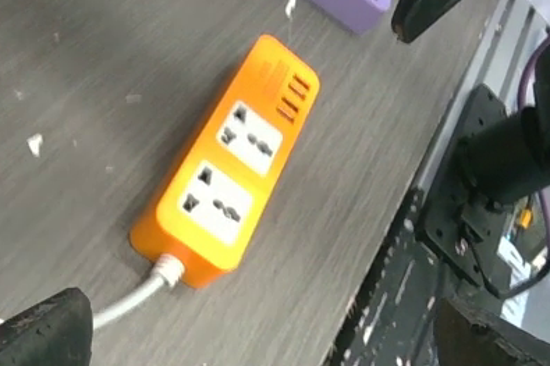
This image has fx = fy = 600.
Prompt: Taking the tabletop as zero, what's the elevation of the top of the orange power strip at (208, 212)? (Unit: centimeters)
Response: It reaches 3.1 cm.

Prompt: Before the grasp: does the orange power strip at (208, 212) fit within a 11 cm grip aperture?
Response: yes

